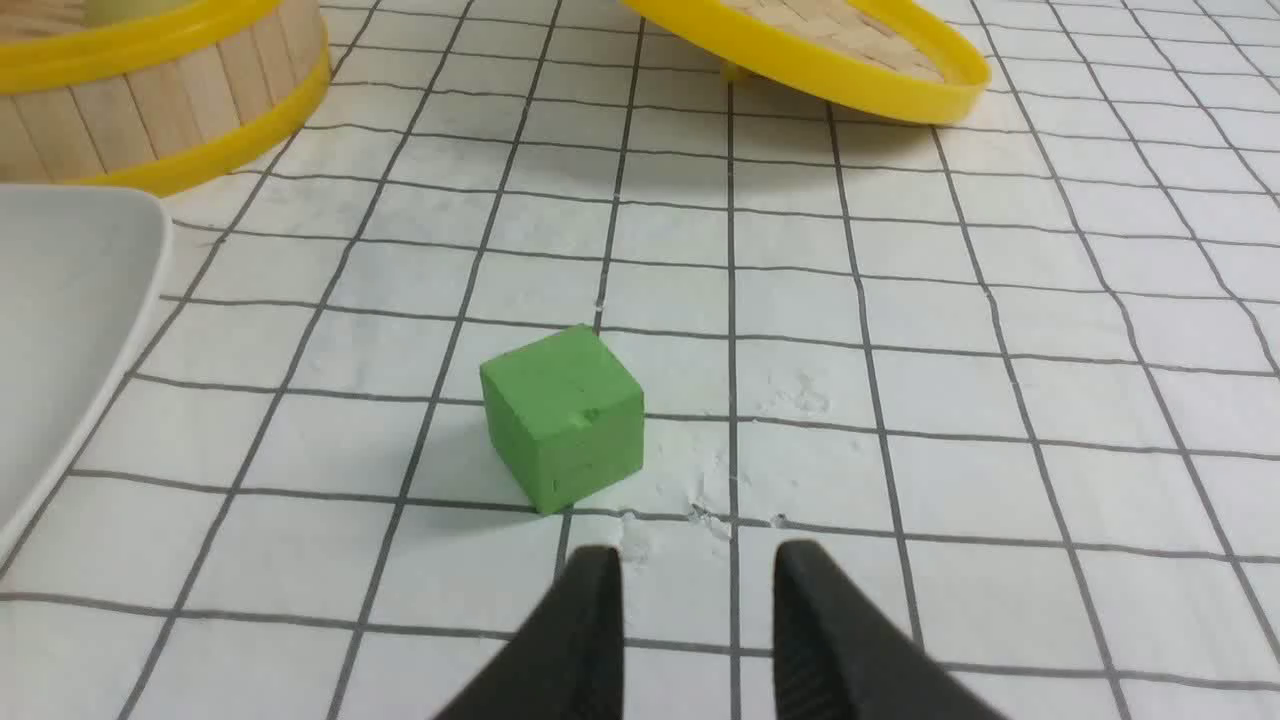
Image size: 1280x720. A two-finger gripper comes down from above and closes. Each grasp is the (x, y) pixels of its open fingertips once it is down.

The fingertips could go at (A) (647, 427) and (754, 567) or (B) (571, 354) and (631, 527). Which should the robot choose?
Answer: B

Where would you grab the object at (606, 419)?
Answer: [[437, 482], [664, 390]]

